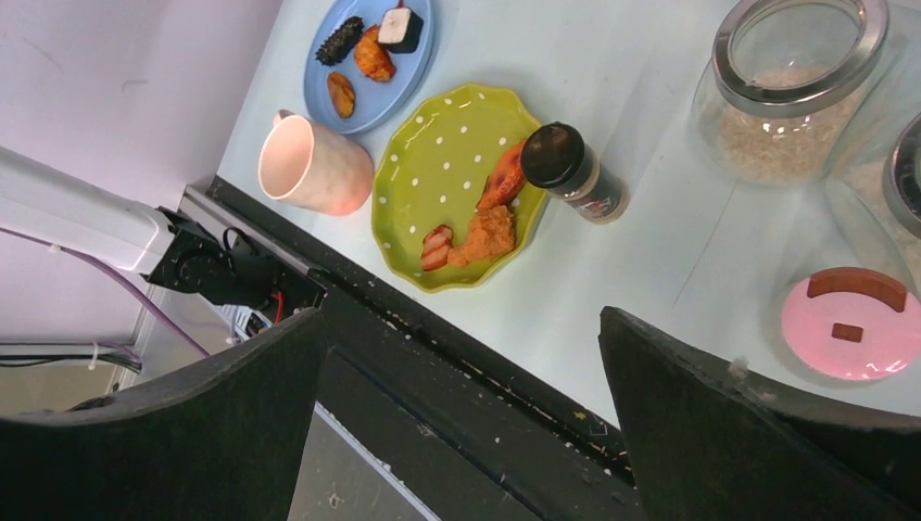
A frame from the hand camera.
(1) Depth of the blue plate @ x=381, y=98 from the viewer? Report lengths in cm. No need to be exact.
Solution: About 52 centimeters.
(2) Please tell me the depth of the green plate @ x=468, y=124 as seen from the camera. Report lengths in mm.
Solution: About 442 millimeters.
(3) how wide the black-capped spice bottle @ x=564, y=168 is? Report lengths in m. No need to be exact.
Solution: About 0.04 meters.
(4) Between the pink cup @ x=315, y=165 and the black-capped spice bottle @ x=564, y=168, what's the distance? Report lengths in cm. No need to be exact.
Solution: About 27 centimeters.
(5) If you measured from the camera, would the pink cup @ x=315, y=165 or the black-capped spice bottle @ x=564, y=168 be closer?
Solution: The black-capped spice bottle.
